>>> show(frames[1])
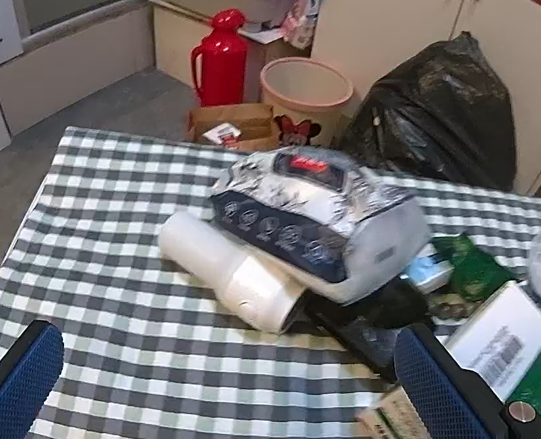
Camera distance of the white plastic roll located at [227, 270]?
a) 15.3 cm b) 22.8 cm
b
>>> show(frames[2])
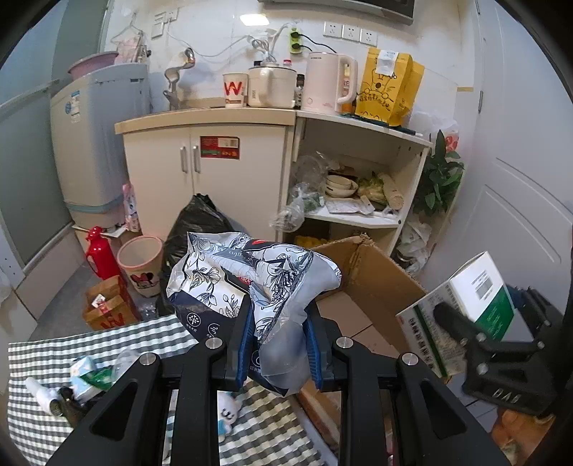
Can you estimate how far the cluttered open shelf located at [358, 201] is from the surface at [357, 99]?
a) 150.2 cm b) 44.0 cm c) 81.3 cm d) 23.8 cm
b
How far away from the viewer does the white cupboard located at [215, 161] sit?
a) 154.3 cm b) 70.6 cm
b
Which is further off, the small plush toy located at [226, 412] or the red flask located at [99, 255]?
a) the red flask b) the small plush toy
a
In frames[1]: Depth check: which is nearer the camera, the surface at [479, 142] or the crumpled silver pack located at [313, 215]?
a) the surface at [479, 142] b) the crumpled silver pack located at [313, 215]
b
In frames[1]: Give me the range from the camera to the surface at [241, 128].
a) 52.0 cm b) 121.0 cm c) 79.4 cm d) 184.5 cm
c
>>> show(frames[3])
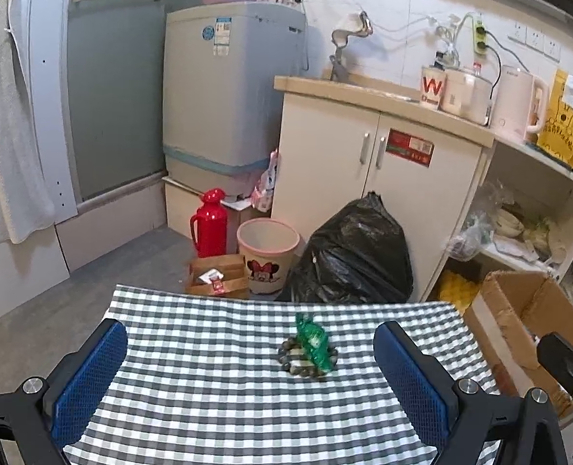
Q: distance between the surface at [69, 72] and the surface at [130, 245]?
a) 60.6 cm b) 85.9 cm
b
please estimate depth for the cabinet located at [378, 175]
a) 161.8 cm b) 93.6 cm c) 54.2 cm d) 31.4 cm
b
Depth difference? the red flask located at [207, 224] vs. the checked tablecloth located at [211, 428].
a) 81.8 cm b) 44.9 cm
a
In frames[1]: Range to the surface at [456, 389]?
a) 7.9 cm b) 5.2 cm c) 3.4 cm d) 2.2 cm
a
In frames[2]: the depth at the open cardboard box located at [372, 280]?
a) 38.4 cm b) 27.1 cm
a
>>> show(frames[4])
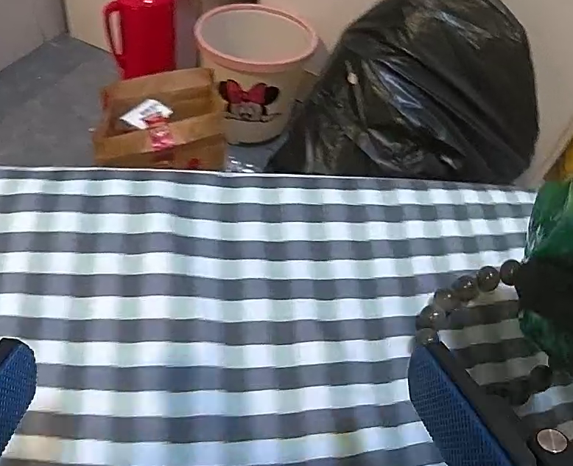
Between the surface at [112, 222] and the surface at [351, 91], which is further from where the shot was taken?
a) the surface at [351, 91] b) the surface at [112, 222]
a
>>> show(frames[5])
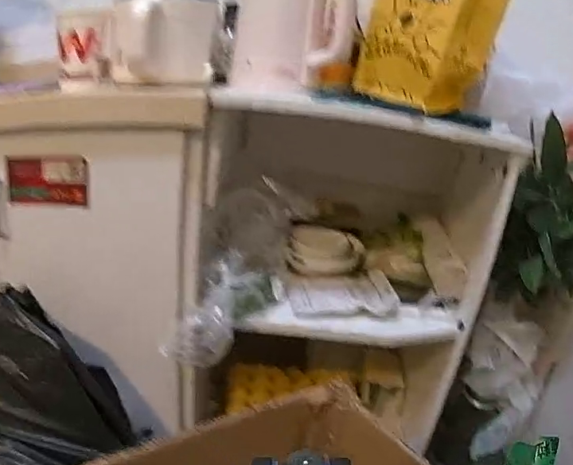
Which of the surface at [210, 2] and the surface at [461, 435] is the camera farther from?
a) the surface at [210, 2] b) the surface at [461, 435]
b
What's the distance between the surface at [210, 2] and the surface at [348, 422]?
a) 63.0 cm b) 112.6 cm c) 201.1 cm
a
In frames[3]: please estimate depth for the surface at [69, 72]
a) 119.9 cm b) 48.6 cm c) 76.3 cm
c
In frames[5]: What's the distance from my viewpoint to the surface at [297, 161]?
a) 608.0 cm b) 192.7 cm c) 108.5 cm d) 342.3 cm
c
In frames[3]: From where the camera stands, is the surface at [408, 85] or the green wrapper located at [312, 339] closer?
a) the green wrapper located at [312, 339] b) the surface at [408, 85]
a
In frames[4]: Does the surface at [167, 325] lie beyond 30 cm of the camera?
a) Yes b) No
b
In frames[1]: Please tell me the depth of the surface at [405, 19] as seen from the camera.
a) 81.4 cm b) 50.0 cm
a
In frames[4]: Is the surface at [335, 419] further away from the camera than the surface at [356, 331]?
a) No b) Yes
a
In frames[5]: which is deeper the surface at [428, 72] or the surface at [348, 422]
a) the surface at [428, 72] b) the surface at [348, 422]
a
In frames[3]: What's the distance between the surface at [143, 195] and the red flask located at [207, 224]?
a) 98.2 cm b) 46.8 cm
b
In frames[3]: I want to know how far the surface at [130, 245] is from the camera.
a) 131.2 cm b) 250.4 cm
a
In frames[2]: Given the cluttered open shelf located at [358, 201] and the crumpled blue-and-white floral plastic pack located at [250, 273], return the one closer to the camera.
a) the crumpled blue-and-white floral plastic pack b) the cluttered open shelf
a
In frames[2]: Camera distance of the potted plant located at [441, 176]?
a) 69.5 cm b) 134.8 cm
a
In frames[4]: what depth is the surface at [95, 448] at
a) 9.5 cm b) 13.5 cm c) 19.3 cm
b
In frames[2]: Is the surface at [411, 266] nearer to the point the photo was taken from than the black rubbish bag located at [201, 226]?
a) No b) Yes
a
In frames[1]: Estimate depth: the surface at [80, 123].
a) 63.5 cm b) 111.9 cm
b
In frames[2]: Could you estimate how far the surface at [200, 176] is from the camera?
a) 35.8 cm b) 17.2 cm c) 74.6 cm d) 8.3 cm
c
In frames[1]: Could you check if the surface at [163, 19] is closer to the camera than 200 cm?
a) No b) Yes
b
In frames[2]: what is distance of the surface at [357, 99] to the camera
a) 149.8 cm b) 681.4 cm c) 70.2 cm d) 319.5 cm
c
